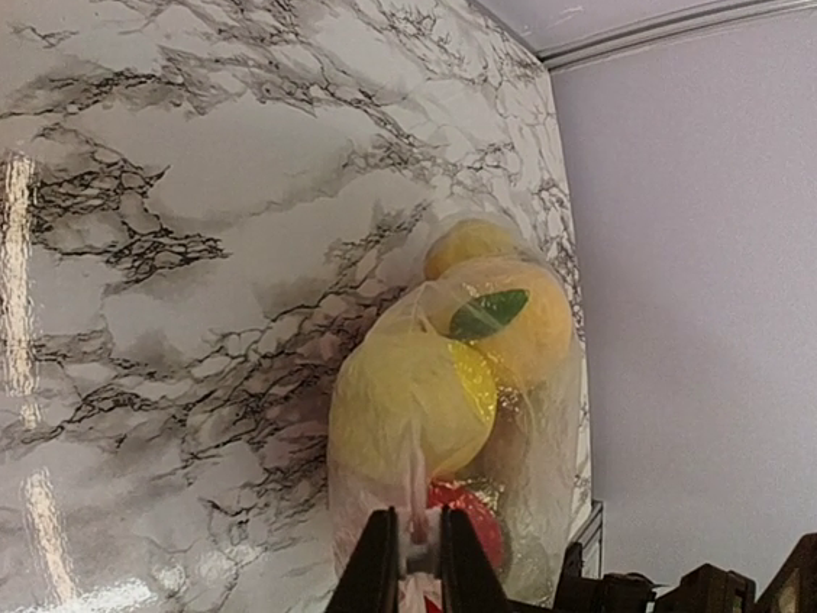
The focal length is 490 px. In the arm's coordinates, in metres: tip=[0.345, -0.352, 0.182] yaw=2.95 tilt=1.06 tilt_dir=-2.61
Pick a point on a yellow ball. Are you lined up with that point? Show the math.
Yellow ball: at (529, 348)
Going straight down, the gripper lands at: (128, 437)
Error right in the picture ≈ 0.143 m
Error up in the picture ≈ 0.043 m
Picture right, in the arm's axes = (cos(yaw), sin(yaw)) = (cos(2.95), sin(2.95)) = (-0.982, 0.190)
Picture up, in the arm's axes = (-sin(yaw), cos(yaw)) = (-0.190, -0.982)
Move = error right × picture right + error up × picture up = 0.143 × (-0.982, 0.190) + 0.043 × (-0.190, -0.982) = (-0.149, -0.015) m
Target = tip + move = (0.345, -0.352) + (-0.149, -0.015) = (0.196, -0.367) m
Length of the move = √((-0.149)² + (-0.015)²) = 0.150 m
Lined up (within 0.02 m)? 0.150 ≥ 0.02, so no
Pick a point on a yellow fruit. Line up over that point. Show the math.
Yellow fruit: at (410, 387)
Going straight down, the gripper lands at: (128, 437)
Error right in the picture ≈ 0.074 m
Error up in the picture ≈ 0.028 m
Picture right, in the arm's axes = (cos(yaw), sin(yaw)) = (cos(2.95), sin(2.95)) = (-0.982, 0.190)
Picture up, in the arm's axes = (-sin(yaw), cos(yaw)) = (-0.190, -0.982)
Move = error right × picture right + error up × picture up = 0.074 × (-0.982, 0.190) + 0.028 × (-0.190, -0.982) = (-0.078, -0.013) m
Target = tip + move = (0.345, -0.352) + (-0.078, -0.013) = (0.267, -0.365) m
Length of the move = √((-0.078)² + (-0.013)²) = 0.079 m
Lined up already (within 0.02 m)? 0.079 ≥ 0.02, so no
